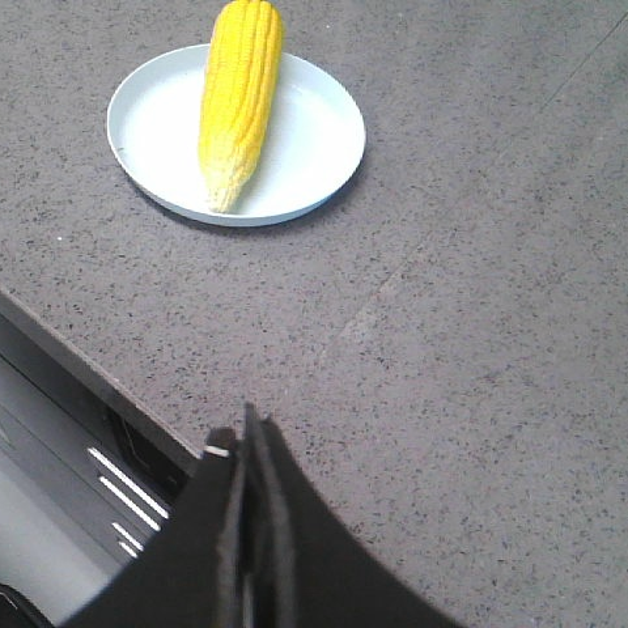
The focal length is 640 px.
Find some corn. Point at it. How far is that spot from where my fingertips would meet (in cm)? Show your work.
Where the fingertips would meet: at (251, 475), depth ≈ 11.7 cm
Corn: at (246, 42), depth ≈ 45.4 cm
Ahead = object depth − fingertip depth = 45.4 − 11.7 = 33.7 cm
Right of the fingertips ≈ 0.5 cm
Down from the fingertips ≈ -21.2 cm
Total distance = √(ahead² + right² + down²) = √(33.7² + 0.5² + (-21.2)²) = 39.8 cm
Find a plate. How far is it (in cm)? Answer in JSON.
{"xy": [313, 149], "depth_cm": 47.5}
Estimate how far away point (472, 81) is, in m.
0.542
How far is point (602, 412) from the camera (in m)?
0.370
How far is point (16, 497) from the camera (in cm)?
111.8
